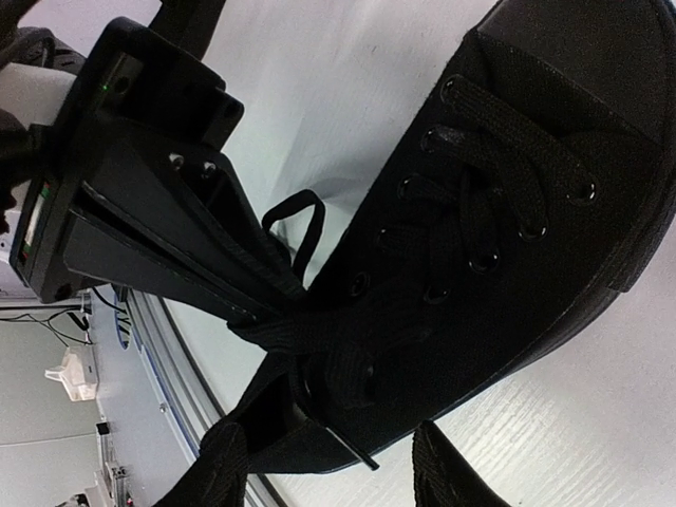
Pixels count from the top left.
Now find how far point (639, 202) is from point (170, 120). Use inches.
Answer: Close to 6 inches.
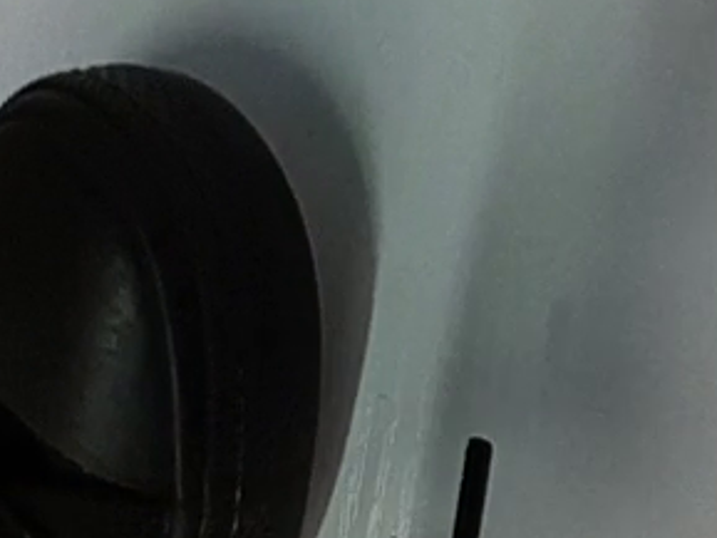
Now find how far point (519, 273) is from point (561, 437). Use inches.
Answer: Close to 1 inch.
